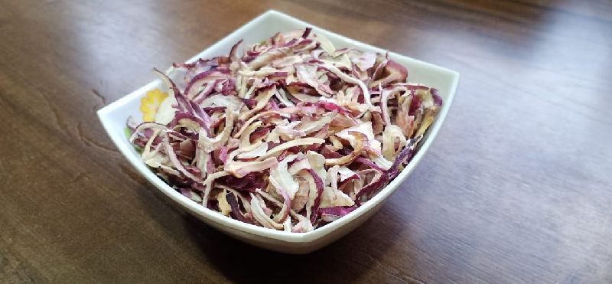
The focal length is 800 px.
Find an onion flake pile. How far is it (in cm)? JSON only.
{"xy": [286, 129], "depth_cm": 32.9}
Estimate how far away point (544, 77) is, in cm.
43.4
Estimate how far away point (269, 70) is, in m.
0.363
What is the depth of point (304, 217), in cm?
30.9
